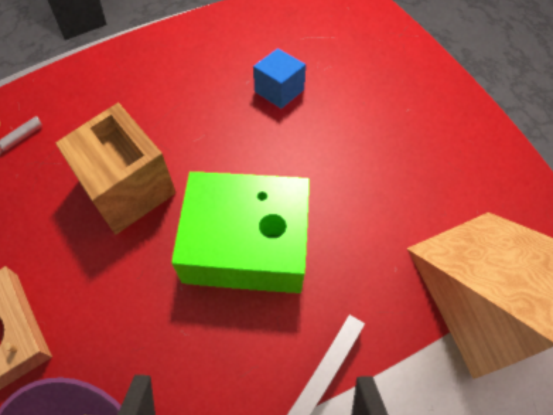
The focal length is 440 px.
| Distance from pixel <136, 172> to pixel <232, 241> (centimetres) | 8.5 |
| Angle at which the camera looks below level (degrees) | 60 |
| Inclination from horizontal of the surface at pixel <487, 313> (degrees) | 90 |
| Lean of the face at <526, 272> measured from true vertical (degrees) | 46 |
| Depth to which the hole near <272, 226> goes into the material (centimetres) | 3.1 |
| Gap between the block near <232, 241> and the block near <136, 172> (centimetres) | 1.9 |
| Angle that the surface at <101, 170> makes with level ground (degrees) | 0 |
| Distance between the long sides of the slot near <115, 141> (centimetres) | 2.0 |
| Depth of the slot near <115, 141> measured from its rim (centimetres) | 1.9 |
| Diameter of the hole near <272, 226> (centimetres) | 1.9 |
